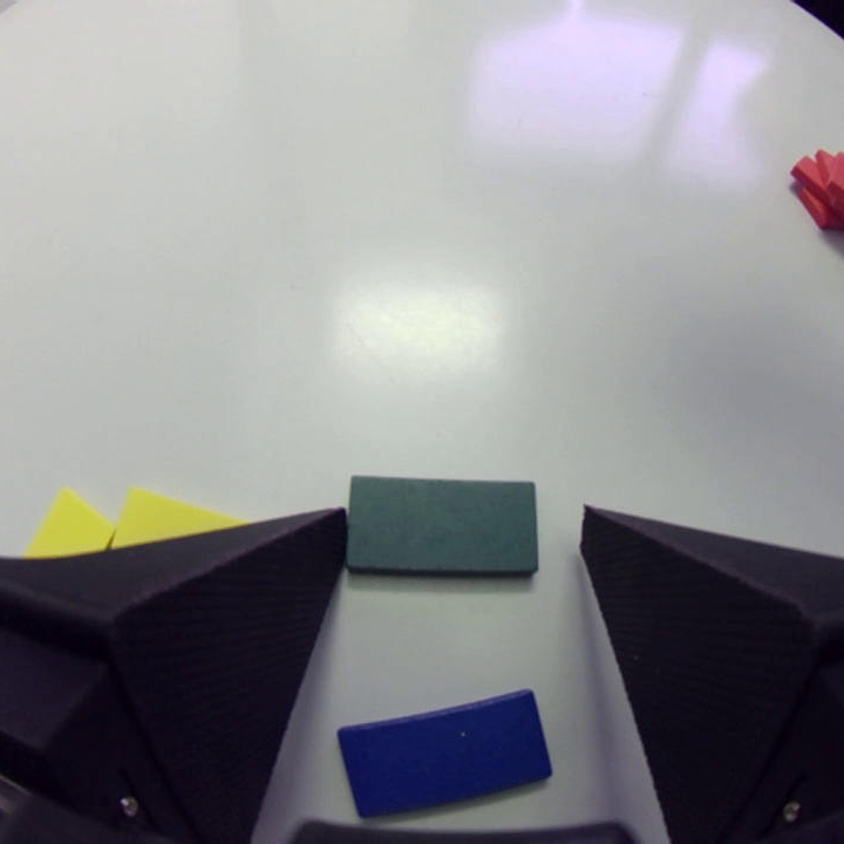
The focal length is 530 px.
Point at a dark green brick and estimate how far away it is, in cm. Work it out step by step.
Pixel: (442, 540)
Endpoints: (347, 524), (537, 531)
Span in pixels = √((537 - 347)² + (531 - 524)²) = 190 px
True span ≈ 4.2 cm
Distance = focal length · true span / span in pixels = 530 · 4.2 / 190 = 11.7 cm
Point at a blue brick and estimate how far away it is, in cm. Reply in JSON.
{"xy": [442, 751], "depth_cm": 9.0}
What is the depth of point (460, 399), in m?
0.14
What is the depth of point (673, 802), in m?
0.07
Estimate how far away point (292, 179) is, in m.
0.17
